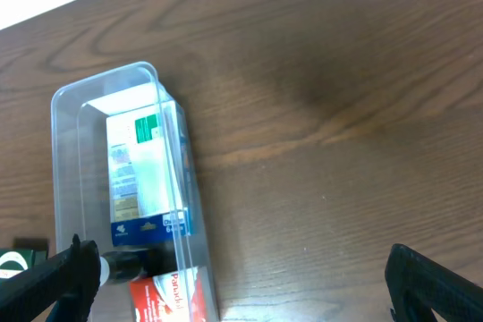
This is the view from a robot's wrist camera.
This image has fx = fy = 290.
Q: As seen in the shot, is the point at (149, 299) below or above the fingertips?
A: Below.
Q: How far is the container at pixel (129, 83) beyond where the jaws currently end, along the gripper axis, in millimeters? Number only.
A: 271
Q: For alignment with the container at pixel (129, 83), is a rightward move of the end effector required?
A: No.
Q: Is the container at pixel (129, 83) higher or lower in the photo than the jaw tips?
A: Higher.
